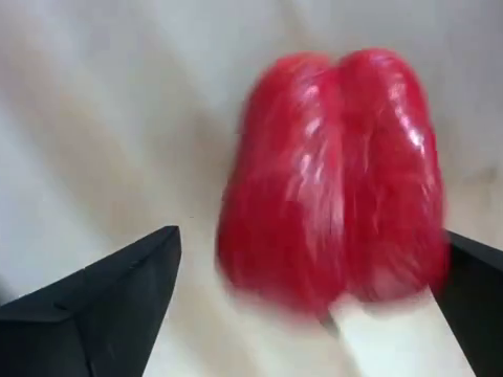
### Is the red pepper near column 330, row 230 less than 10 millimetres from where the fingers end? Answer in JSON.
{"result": false}

